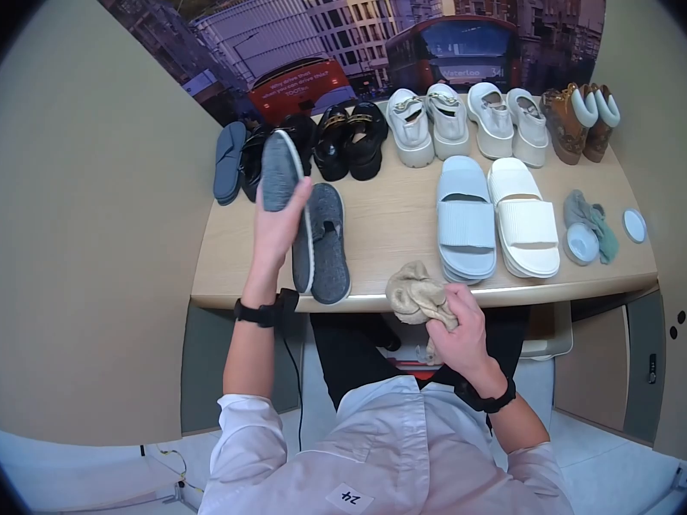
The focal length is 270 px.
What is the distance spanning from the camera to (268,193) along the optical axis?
36.0 cm

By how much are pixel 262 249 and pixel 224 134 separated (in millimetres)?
578

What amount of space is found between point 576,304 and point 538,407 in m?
0.504

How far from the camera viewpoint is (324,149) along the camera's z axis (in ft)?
1.781

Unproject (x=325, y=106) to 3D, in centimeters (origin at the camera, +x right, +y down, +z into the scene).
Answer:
(-5.7, -44.6, 68.8)

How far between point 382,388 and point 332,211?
39.7 cm

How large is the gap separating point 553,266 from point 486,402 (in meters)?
0.252

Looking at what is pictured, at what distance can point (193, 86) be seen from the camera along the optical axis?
0.559 m

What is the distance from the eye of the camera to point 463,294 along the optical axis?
1.157 ft

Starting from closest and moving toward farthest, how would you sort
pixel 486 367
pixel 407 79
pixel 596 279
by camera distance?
1. pixel 486 367
2. pixel 596 279
3. pixel 407 79

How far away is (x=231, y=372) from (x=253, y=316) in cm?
10.6

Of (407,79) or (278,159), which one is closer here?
(278,159)

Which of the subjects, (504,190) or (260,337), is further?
(504,190)

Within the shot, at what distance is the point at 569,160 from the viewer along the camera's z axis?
419 millimetres

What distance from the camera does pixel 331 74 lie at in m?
0.588

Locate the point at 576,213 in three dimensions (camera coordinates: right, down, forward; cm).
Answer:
(46.3, -9.3, 37.0)

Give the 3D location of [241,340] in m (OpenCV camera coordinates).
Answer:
(-0.151, 0.121, 0.357)

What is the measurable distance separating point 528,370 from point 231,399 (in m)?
1.122

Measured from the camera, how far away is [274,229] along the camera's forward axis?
0.356 m

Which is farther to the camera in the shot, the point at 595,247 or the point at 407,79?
the point at 407,79

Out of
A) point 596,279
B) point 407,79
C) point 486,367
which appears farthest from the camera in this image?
point 407,79

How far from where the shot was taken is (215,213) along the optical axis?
69.7 centimetres

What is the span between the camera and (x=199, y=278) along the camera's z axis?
648mm
